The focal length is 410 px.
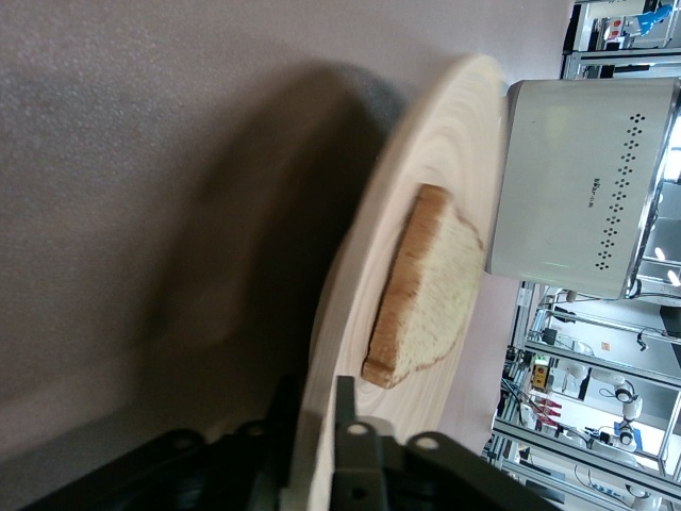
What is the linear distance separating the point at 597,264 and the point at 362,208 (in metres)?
0.418

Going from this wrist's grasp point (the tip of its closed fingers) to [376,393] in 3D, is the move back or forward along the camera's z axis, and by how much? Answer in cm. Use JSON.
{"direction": "forward", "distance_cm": 6.9}

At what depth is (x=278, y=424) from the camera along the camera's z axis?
0.125 meters

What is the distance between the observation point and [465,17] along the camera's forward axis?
1.102ft

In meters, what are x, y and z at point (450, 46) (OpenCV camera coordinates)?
(0.082, -0.165, 0.316)

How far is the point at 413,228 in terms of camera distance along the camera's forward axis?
8.66 inches

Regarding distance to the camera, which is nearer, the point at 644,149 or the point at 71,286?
the point at 71,286

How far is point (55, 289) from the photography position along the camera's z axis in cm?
10.3

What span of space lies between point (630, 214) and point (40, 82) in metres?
0.494

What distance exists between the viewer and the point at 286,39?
158 millimetres

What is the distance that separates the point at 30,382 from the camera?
10.2cm

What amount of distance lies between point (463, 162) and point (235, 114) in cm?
16.2

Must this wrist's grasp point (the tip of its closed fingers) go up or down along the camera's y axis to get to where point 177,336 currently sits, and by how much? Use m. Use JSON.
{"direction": "up", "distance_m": 0.036}

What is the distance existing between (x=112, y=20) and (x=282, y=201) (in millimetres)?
86

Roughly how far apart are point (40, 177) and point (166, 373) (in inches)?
2.84

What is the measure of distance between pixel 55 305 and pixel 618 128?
1.615ft

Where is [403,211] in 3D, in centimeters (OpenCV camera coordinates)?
(3.2, -2.6, 21.9)

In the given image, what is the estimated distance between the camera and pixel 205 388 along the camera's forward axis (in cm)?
15.6

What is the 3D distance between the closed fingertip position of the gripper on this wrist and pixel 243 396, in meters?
0.035

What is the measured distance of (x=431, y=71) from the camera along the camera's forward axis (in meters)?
0.294

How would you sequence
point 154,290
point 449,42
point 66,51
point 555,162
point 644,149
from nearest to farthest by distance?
point 66,51 → point 154,290 → point 449,42 → point 644,149 → point 555,162

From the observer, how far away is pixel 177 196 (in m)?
0.129

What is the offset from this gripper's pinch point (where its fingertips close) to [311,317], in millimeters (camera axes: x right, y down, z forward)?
(-6, -33, 48)

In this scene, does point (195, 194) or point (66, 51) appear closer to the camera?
point (66, 51)

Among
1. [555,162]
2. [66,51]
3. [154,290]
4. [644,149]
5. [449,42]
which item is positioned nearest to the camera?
[66,51]

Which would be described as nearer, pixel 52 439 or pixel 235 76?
pixel 52 439

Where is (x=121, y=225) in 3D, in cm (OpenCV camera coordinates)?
(-6.2, -1.0, 11.5)
